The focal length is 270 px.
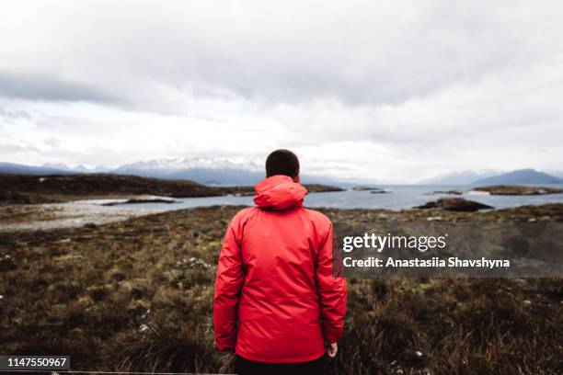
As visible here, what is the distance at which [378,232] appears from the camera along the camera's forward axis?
48.2 ft

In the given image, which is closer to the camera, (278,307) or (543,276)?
(278,307)

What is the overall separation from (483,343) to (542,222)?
10.9 meters

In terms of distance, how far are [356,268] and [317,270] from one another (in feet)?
20.7

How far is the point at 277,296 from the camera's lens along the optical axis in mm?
2641

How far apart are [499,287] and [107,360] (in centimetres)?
853

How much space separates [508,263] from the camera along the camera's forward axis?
334 inches

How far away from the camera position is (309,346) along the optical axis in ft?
8.85

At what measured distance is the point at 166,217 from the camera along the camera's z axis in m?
29.2

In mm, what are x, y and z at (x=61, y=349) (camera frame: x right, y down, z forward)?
(-3605, 2657, 4441)

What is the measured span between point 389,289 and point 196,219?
2293 cm

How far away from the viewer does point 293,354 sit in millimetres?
2650

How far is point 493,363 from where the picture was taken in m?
3.53

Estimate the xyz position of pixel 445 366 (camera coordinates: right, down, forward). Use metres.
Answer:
(2.22, 2.42, 3.67)

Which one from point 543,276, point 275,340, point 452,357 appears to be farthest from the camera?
point 543,276

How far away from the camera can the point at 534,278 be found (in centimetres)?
724

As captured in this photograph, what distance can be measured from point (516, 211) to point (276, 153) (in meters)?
31.4

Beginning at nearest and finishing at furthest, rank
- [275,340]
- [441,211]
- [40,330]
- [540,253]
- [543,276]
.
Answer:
[275,340] < [40,330] < [543,276] < [540,253] < [441,211]

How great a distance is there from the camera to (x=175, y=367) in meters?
4.09

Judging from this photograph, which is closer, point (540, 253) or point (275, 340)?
point (275, 340)

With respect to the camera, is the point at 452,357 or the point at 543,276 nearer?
the point at 452,357

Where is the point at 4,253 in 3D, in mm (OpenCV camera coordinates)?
(-11296, 2679, 11055)

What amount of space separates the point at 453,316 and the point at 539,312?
1579 mm
